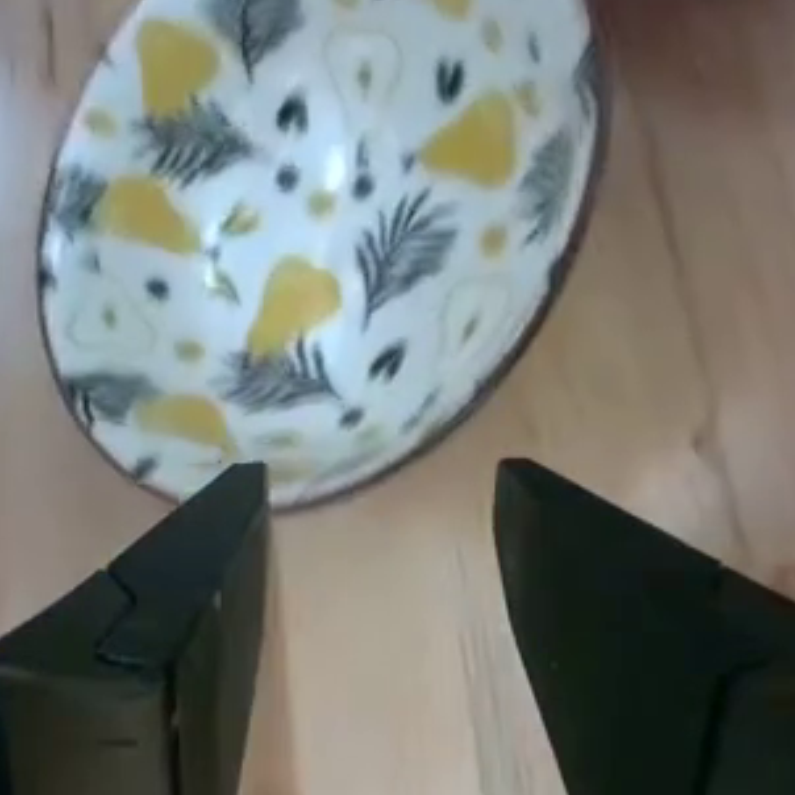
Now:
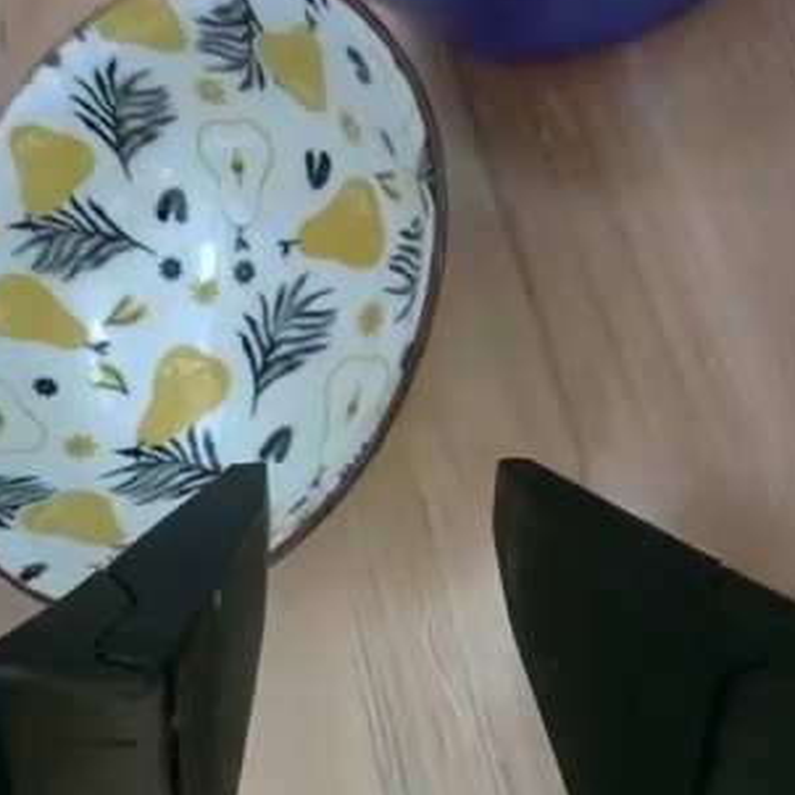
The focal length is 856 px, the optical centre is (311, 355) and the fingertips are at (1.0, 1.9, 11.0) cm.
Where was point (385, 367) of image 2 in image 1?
[507, 290]
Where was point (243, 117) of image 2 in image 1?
[376, 23]
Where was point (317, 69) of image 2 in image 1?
out of view
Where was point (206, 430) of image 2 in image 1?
[316, 343]
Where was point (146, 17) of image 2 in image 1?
out of view
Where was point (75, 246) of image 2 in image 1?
[194, 150]
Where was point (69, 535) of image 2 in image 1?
[180, 435]
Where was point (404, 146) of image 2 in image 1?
[555, 55]
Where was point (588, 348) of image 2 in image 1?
[727, 284]
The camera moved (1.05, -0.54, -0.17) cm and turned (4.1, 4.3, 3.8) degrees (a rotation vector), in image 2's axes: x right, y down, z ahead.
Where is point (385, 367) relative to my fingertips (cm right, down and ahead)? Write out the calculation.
Match in image 1: (507, 290)
Lens distortion: small
With the camera's turn undone = (507, 290) rotated by (-4.1, -4.3, -3.8) degrees = (437, 341)
Shift in x = 437 - 385 = 52 px
Pixels from centre = 437 - 311 = 126 px
Depth = (focal length × move right - pixels from centre × move ahead) / shift = (856 × 1.05 - 126 × (-0.17)) / 52 = (898.8 - (-21.42)) / 52 = 920.22 / 52 = 17.7 cm
Right of the camera = (x - centre x) × depth / focal length = (385 - 311) × 17.7 / 856 = 1.5 cm
Down from the camera = (y - centre y) × depth / focal length = (367 - 355) × 17.7 / 856 = 0.2 cm
From the fingertips = (right, down, depth) - fingertips = (1.5, 0.2, 17.7) - (1.0, 1.9, 11.0) = (0.5, -1.7, 6.7) cm
Between the fingers? no
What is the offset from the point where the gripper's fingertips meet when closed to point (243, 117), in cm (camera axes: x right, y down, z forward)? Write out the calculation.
Match in image 1: (376, 23)
Lens distortion: small
With the camera's turn undone = (376, 23) rotated by (-4.1, -4.3, -3.8) degrees = (291, 91)
Shift in x = 291 - 243 = 48 px
Pixels from centre = 291 - 311 = -20 px
Depth = (focal length × move right - pixels from centre × move ahead) / shift = (856 × 1.05 - (-20) × (-0.17)) / 48 = (898.8 - 3.4) / 48 = 895.4 / 48 = 18.7 cm
Right of the camera = (x - centre x) × depth / focal length = (243 - 311) × 18.7 / 856 = -1.5 cm
Down from the camera = (y - centre y) × depth / focal length = (117 - 355) × 18.7 / 856 = -5.2 cm
From the fingertips = (right, down, depth) - fingertips = (-1.5, -5.2, 18.7) - (1.0, 1.9, 11.0) = (-2.5, -7.1, 7.7) cm
Between the fingers? no
